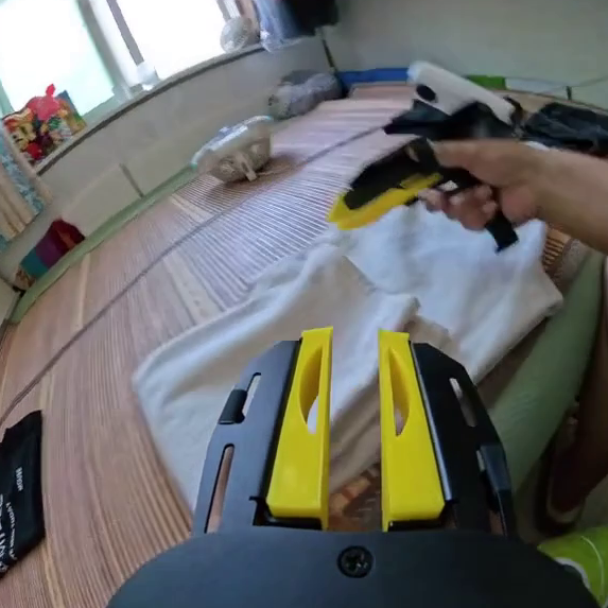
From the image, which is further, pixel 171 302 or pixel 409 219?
pixel 171 302

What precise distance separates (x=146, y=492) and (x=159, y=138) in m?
2.263

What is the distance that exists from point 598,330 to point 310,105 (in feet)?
7.202

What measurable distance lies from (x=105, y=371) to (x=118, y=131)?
1.945 m

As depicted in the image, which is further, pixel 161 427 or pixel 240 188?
pixel 240 188

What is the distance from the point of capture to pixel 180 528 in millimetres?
307

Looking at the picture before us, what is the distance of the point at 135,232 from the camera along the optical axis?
1.315m

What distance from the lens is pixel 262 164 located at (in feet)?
4.108

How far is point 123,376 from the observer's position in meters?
0.561

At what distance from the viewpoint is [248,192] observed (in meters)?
1.030

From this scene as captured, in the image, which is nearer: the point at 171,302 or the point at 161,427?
the point at 161,427

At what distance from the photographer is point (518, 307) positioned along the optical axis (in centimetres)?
32.9

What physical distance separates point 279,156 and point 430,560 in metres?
1.403

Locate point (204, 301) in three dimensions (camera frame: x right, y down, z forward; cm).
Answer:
(-21.1, -0.7, 61.9)

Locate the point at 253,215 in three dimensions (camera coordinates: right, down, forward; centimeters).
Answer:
(-15.0, -25.4, 84.8)

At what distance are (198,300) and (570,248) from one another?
0.731 meters

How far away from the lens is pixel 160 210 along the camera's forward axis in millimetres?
1388

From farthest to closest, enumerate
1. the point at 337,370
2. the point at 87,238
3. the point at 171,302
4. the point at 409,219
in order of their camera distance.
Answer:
the point at 87,238, the point at 171,302, the point at 409,219, the point at 337,370

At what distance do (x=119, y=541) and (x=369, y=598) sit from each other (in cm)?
50.3

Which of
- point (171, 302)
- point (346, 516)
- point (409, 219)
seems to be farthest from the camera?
point (171, 302)

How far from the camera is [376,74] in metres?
1.724

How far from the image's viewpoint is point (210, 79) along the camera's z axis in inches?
73.14

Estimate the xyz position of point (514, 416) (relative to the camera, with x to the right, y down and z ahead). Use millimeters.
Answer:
(259, 138, 293)
